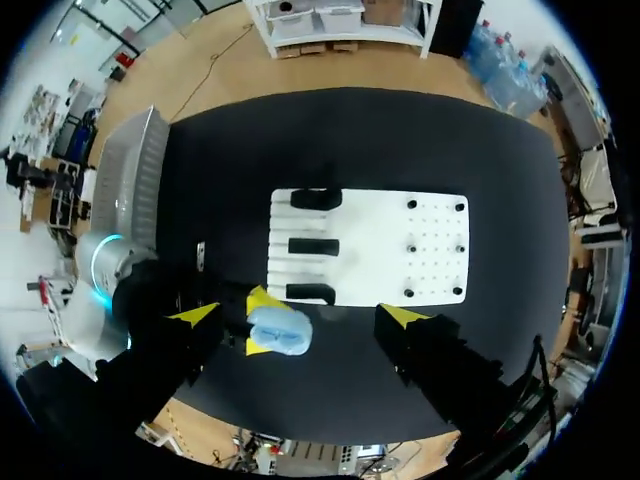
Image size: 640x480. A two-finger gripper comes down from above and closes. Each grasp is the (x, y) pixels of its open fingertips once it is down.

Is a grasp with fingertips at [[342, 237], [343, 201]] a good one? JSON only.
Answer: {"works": false, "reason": "finger_hits_object"}

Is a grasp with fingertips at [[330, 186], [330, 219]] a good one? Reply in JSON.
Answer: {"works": true}

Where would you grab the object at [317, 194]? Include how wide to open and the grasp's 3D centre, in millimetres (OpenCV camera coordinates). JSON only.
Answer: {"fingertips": [[316, 219], [318, 185]], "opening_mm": 46, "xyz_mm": [14, -42, 280]}

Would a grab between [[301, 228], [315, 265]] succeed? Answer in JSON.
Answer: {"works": true}

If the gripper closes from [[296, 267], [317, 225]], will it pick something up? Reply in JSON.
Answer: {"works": true}

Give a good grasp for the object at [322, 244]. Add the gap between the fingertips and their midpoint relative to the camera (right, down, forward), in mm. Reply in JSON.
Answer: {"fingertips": [[315, 230], [315, 261]], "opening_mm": 41, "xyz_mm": [11, 17, 277]}

